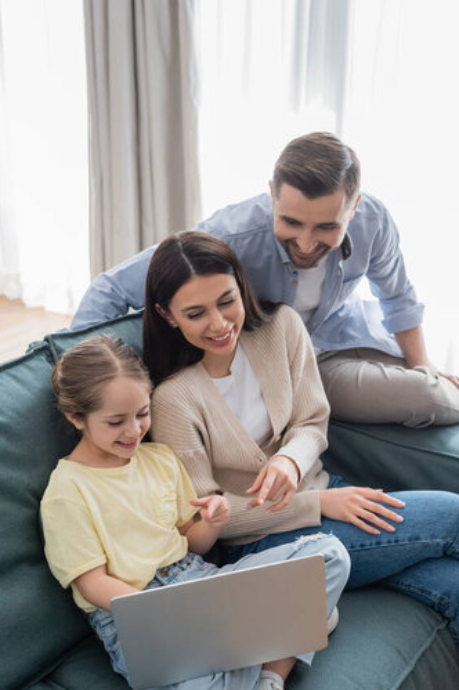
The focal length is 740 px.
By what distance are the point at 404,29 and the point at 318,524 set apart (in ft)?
6.01

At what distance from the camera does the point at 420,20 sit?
2488 millimetres

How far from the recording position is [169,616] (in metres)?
1.03

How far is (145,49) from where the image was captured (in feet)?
9.89

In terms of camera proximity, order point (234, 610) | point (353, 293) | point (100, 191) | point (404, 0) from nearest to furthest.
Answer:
point (234, 610), point (353, 293), point (404, 0), point (100, 191)

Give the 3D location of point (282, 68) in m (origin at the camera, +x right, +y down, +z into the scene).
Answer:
(0.20, -1.05, 2.83)

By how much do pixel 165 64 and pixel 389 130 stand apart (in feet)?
3.19

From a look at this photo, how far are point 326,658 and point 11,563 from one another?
1.81 ft

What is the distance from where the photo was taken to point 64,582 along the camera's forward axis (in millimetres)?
1204

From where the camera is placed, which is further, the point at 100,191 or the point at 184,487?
the point at 100,191

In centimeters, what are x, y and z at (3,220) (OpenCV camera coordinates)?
(-118, -65, 390)

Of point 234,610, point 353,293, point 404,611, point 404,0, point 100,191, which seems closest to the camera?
point 234,610

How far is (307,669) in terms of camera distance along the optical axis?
1208 millimetres

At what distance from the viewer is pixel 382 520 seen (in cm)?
141

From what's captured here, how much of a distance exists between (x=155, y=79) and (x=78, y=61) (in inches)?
23.8

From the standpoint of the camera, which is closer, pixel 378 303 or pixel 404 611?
pixel 404 611

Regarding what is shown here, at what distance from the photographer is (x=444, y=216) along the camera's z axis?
8.76 ft

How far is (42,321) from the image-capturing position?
12.4 feet

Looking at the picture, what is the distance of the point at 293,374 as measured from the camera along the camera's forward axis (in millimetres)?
1596

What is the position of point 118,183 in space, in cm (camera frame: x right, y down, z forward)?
(-49, -70, 325)

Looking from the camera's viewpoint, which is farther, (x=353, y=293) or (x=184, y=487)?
(x=353, y=293)

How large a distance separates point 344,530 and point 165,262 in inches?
24.7

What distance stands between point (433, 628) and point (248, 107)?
2217 millimetres
